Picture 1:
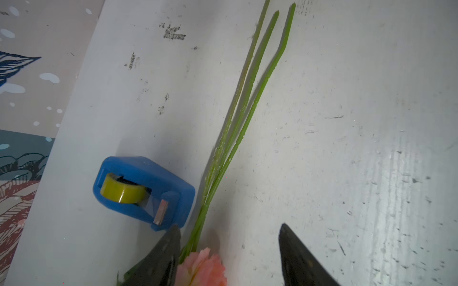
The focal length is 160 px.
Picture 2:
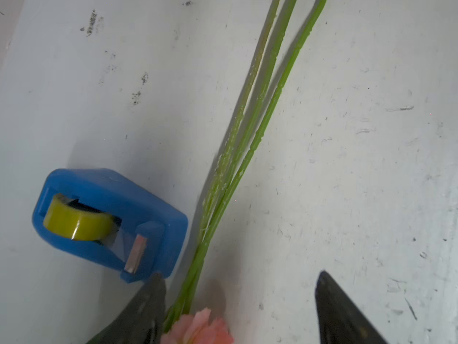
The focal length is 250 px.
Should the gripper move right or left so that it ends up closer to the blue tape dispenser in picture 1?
Left
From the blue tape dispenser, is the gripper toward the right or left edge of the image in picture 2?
Right
